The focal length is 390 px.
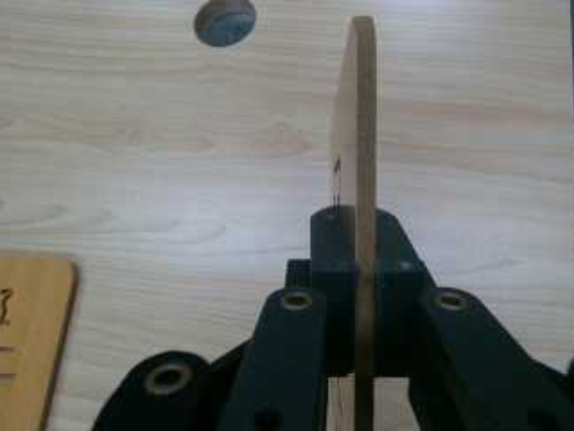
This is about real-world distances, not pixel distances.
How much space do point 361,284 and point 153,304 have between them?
20.3 cm

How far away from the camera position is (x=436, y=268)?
224 mm

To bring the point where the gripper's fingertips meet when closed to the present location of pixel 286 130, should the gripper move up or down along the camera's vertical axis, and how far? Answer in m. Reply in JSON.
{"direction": "up", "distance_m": 0.065}

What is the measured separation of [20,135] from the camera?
0.31 meters

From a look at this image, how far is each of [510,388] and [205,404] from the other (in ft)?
0.14

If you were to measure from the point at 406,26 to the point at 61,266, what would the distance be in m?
0.29

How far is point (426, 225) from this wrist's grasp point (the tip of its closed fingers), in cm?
13.9

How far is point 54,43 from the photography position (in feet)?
1.08

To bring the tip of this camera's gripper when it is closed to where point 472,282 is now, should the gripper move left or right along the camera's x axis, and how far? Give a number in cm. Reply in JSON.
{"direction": "right", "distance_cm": 9.0}

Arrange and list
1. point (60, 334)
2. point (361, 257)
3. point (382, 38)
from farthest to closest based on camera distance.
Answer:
point (382, 38) > point (60, 334) > point (361, 257)

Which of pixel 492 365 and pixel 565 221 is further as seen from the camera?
pixel 565 221

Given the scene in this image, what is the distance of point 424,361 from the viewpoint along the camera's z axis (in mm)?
71

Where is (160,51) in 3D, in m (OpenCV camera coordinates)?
(-0.096, -0.126, 0.307)

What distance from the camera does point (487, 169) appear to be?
0.23m

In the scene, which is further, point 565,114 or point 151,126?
point 151,126

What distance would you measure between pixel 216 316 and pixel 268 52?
0.623ft

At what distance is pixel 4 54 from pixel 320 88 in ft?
0.86

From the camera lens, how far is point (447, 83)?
0.26 metres

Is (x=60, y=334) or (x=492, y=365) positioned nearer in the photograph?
(x=492, y=365)

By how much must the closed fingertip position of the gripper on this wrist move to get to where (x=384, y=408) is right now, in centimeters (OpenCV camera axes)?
(3.6, 9.9, 9.7)

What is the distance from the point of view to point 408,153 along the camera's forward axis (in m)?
0.25

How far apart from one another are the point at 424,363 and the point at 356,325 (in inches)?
0.57

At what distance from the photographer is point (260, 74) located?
285mm

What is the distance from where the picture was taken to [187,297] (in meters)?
0.25

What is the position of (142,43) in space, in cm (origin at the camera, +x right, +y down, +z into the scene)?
(-11.2, -13.4, 31.3)

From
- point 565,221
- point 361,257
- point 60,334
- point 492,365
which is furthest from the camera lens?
point 60,334

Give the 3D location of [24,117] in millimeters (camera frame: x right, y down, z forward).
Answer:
(-199, -75, 312)
